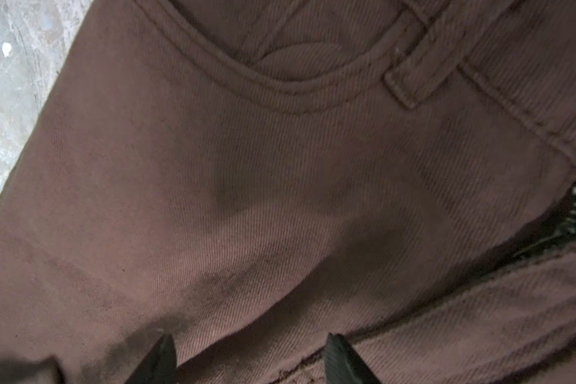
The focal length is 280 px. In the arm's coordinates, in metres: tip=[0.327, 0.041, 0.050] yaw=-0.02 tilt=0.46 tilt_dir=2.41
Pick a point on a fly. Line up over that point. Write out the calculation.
Fly: at (575, 212)
Going straight down, the gripper lands at: (275, 291)
Offset right in the picture ≈ 0.096 m
Offset up in the picture ≈ 0.044 m
Picture right, in the arm's axes = (cos(yaw), sin(yaw)) = (cos(-0.02), sin(-0.02)) = (1.000, -0.020)
Picture up, in the arm's axes = (-sin(yaw), cos(yaw)) = (0.020, 1.000)
Move = offset right × picture right + offset up × picture up = 0.096 × (1.000, -0.020) + 0.044 × (0.020, 1.000) = (0.097, 0.042) m
New position = tip + move = (0.327, 0.041) + (0.097, 0.042) = (0.424, 0.083) m
Distance to move = √(0.097² + 0.042²) = 0.106 m
Lined up before moving (within 0.02 m)? 0.106 ≥ 0.02, so no
